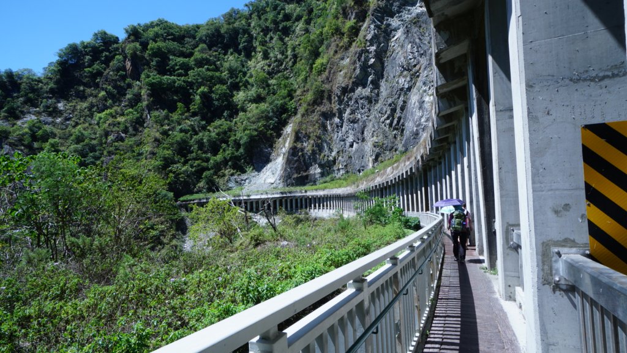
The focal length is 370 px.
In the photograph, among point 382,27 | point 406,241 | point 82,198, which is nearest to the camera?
point 406,241

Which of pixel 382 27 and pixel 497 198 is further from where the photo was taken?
pixel 382 27

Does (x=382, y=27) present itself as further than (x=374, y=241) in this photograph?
Yes

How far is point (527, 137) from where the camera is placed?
313cm

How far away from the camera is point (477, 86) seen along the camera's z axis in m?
7.42

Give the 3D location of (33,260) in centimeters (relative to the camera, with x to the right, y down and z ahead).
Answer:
(-901, 271, 1187)

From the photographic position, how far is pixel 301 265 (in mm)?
9133

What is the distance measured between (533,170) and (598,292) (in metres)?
1.40

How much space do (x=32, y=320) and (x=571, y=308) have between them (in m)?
8.18

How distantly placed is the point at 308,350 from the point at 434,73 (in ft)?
33.2

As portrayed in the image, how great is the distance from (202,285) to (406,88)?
34081 millimetres

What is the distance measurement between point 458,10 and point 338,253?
235 inches

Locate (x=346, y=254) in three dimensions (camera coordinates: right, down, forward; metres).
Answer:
(0.79, 1.89, 8.89)

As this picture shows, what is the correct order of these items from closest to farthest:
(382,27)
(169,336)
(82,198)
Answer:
1. (169,336)
2. (82,198)
3. (382,27)

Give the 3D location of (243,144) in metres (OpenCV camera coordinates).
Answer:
(-13.10, -5.89, 68.81)

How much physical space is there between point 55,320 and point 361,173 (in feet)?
131

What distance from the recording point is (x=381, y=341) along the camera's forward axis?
259cm

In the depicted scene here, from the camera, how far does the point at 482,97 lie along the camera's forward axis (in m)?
7.37

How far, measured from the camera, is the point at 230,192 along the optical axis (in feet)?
189

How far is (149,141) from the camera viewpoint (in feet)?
249

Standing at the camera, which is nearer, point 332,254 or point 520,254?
point 520,254

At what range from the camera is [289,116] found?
7075 cm

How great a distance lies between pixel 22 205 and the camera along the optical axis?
1320cm
